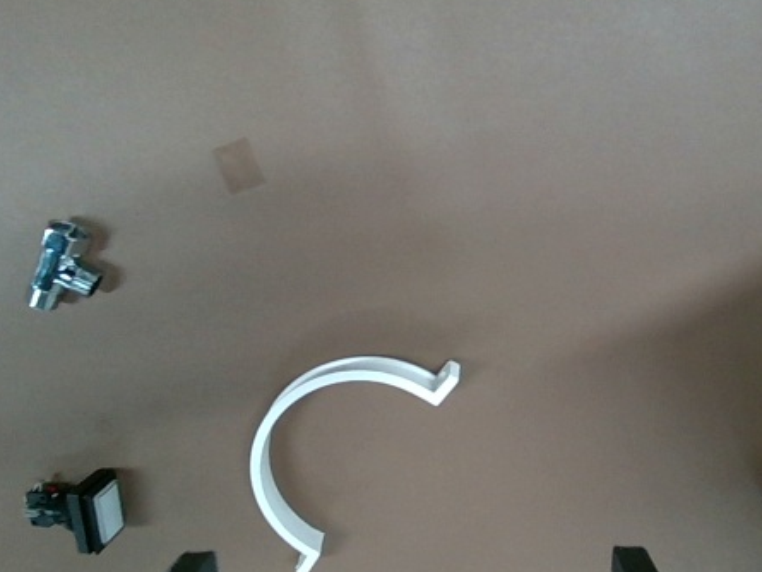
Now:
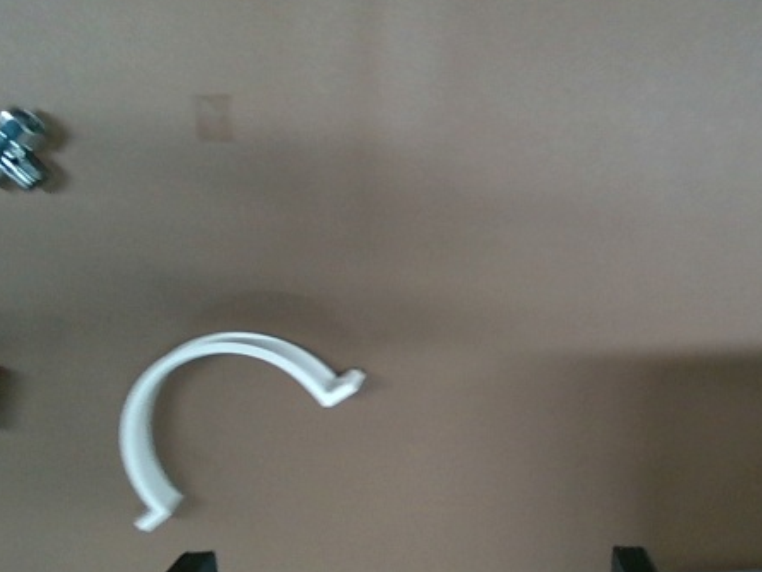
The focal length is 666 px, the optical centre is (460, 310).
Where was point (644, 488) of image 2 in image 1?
out of view
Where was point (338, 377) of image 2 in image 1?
[437, 374]
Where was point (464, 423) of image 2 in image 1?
[572, 377]
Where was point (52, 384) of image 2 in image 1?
[173, 469]
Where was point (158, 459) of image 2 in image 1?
[295, 506]
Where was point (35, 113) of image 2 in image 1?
[71, 221]
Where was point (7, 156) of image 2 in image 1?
[61, 270]
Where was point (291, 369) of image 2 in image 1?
[392, 379]
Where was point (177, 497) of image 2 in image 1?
[322, 535]
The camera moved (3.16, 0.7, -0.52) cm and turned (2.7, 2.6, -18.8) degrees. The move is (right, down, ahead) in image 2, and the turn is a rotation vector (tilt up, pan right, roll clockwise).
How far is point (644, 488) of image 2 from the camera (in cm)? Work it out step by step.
Match in image 1: out of view, so can't triangulate
Estimated depth ≈ 48.9 cm
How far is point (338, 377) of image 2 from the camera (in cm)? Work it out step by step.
Match in image 1: (437, 374)
Lens distortion: small
With the camera's turn undone = (437, 374) rotated by (-2.7, -2.6, 18.8) degrees = (382, 390)
Parallax in x = 382 − 338 = 44 px
Pixels from centre = 382 − 460 = -78 px
Depth = (focal length × move right − pixels from centre × move ahead) / parallax = (666 × 3.16 − (-78) × (-0.52)) / 44 = (2104.56 − 40.56) / 44 = 2064 / 44 = 46.9 cm
